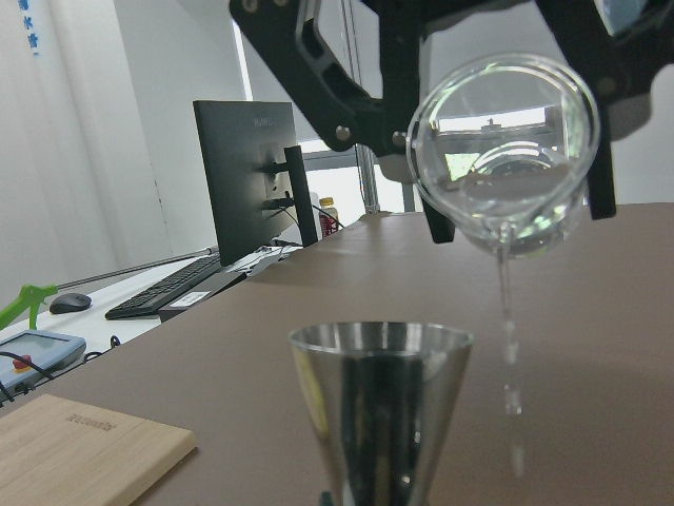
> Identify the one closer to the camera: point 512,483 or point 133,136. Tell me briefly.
Point 512,483 is closest.
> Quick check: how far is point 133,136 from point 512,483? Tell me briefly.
It's about 2.36 metres.
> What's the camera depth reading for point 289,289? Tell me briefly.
Roughly 0.87 metres from the viewpoint.
